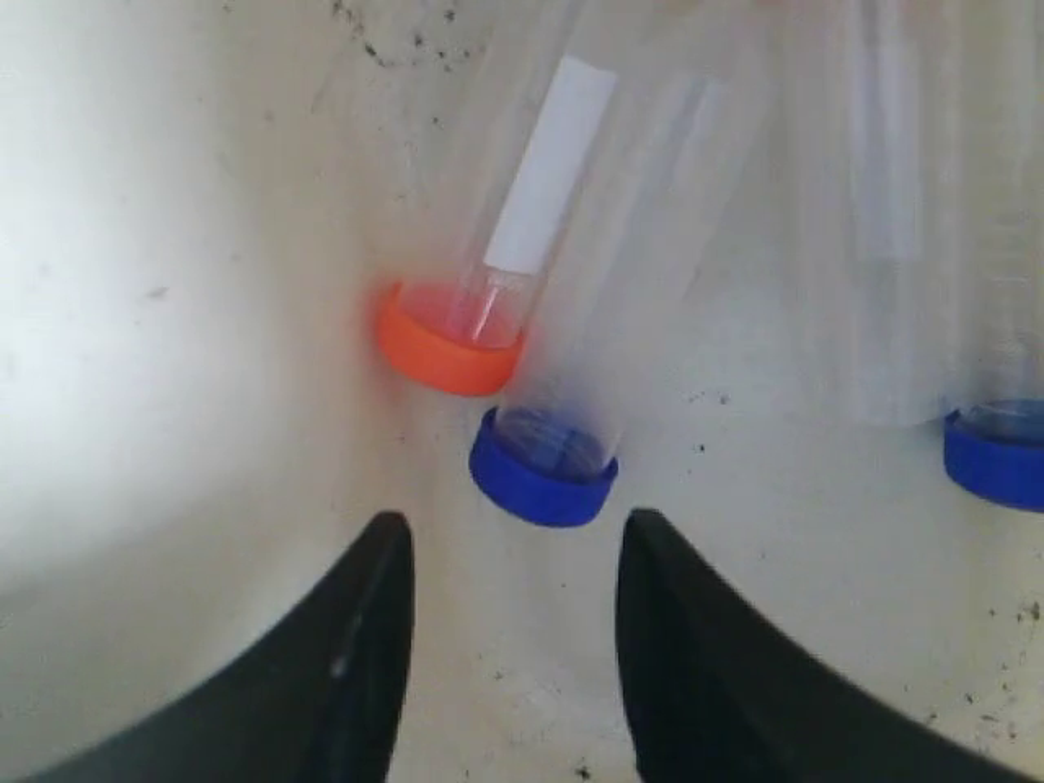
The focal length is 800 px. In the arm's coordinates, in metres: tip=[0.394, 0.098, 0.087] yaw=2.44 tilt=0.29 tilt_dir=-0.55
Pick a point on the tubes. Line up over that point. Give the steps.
Tubes: pixel (555, 214)
Going straight down, the gripper lands at: (614, 358)
Offset right in the image ≈ -0.016 m
Offset up in the image ≈ 0.035 m
Image right, in the arm's axes = (cos(yaw), sin(yaw)) = (cos(2.44), sin(2.44)) = (-0.764, 0.645)
Image up, in the arm's axes = (-sin(yaw), cos(yaw)) = (-0.645, -0.764)
Move = offset right × image right + offset up × image up = -0.016 × (-0.764, 0.645) + 0.035 × (-0.645, -0.764) = (-0.010, -0.037) m
New position = tip + move = (0.394, 0.098) + (-0.010, -0.037) = (0.384, 0.061) m
Distance to move = √((-0.010)² + (-0.037)²) = 0.038 m
Lined up to begin with (within 0.02 m)? 0.038 ≥ 0.02, so no
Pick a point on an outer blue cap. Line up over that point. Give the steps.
Outer blue cap: pixel (995, 459)
Going straight down, the gripper lands at: (614, 358)
Offset right in the image ≈ 0.081 m
Offset up in the image ≈ -0.003 m
Image right, in the arm's axes = (cos(yaw), sin(yaw)) = (cos(2.44), sin(2.44)) = (-0.764, 0.645)
Image up, in the arm's axes = (-sin(yaw), cos(yaw)) = (-0.645, -0.764)
Move = offset right × image right + offset up × image up = 0.081 × (-0.764, 0.645) + (-0.003) × (-0.645, -0.764) = (-0.060, 0.055) m
New position = tip + move = (0.394, 0.098) + (-0.060, 0.055) = (0.334, 0.153) m
Distance to move = √((-0.060)² + 0.055²) = 0.081 m
Lined up to begin with (within 0.02 m)? 0.081 ≥ 0.02, so no
